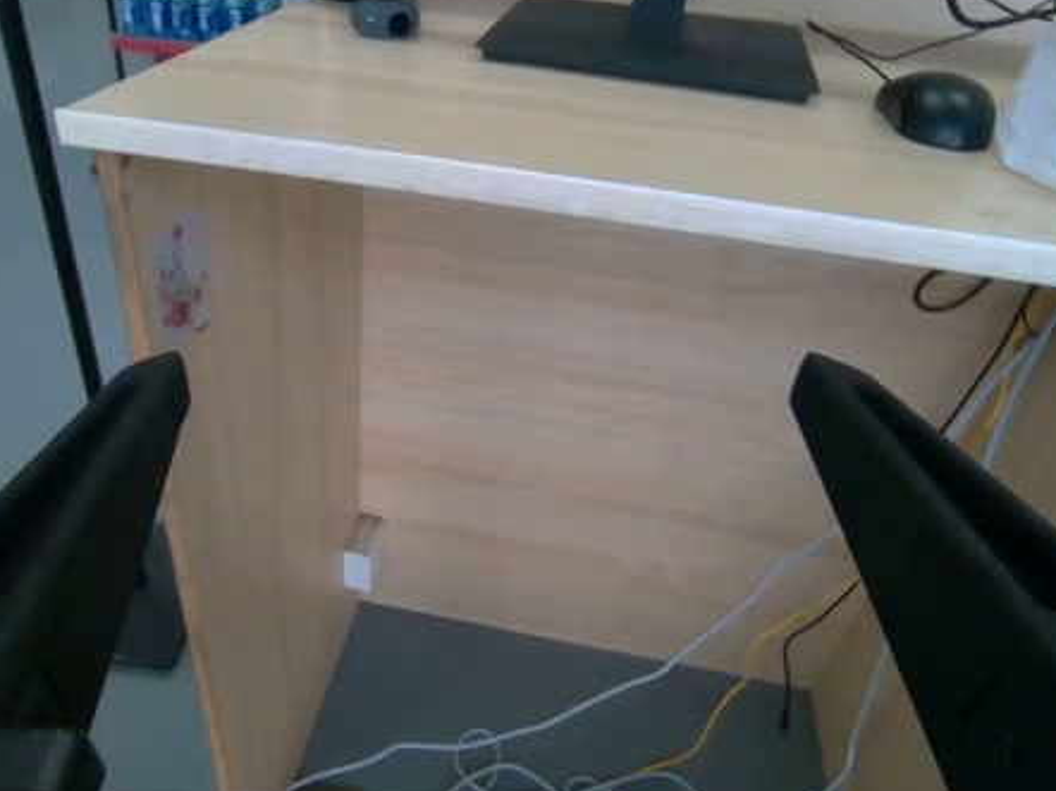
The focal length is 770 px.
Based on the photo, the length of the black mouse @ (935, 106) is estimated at 7.2 cm.
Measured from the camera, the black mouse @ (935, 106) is 44.4 cm away.
